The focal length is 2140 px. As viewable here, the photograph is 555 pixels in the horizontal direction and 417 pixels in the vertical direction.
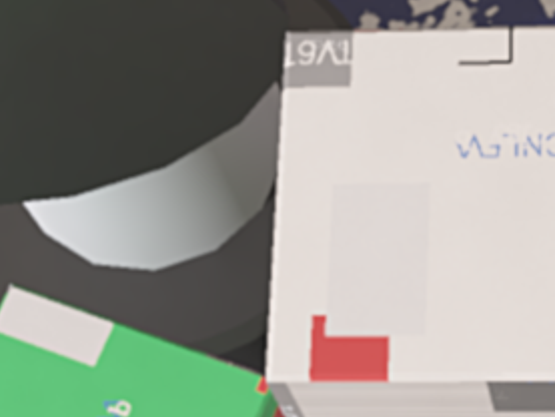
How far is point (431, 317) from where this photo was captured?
0.912 ft

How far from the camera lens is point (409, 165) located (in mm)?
287

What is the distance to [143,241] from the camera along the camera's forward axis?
1.824ft

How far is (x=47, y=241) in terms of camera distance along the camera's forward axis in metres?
0.582

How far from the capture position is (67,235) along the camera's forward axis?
566 millimetres
